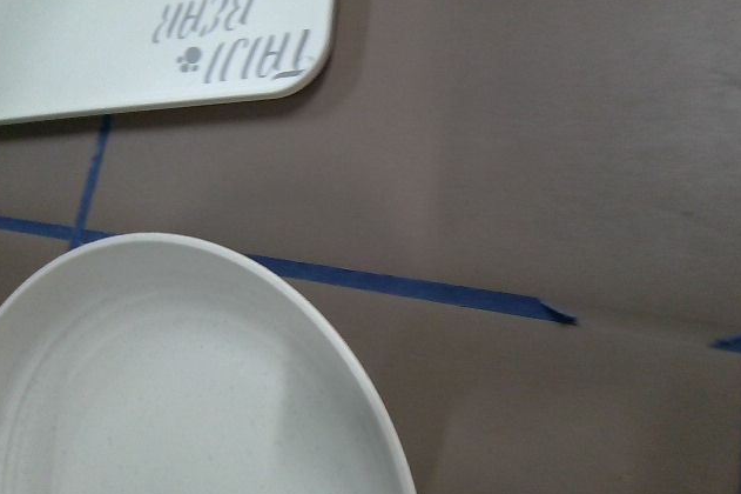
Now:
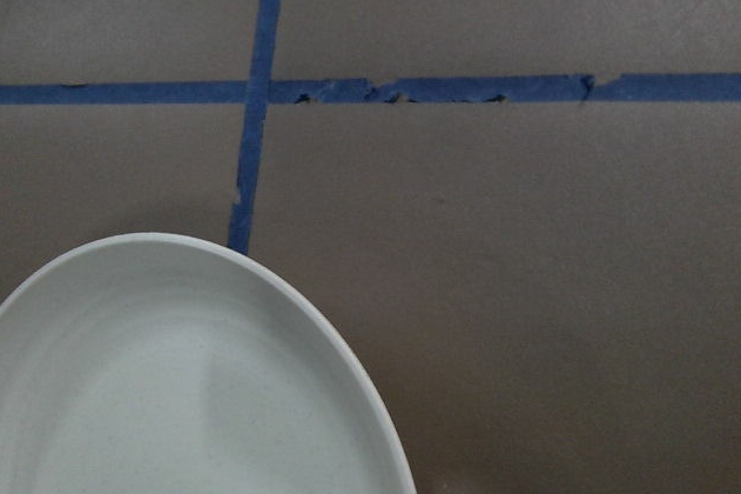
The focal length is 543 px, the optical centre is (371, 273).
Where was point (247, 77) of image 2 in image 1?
[72, 223]
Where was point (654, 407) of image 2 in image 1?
hidden
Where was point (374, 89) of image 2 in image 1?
hidden
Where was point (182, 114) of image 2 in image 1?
[41, 243]
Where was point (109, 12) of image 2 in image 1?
[16, 172]
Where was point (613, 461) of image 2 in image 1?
hidden
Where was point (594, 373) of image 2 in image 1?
hidden
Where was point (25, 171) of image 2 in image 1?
out of view
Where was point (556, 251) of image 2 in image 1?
hidden
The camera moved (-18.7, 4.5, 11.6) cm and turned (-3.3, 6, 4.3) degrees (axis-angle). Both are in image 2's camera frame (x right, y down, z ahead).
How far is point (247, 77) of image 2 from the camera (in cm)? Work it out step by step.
Same point in image 1: (72, 223)
Lens distortion: small
Without the rotation = (72, 223) rotated by (3.3, -6, -4.3) degrees = (-14, 213)
Parallax in x = -14 - 247 = -261 px
Pixels from centre = -14 - 371 = -385 px
Depth = (focal length * move right - pixels from centre * move ahead) / parallax = (543 * (-18.7) - (-385) * 11.6) / (-261) = (-10154.1 - (-4466)) / (-261) = -5688.1 / (-261) = 21.8 cm
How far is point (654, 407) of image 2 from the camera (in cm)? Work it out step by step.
Same point in image 1: hidden, so can't triangulate
Estimated depth: about 17.1 cm
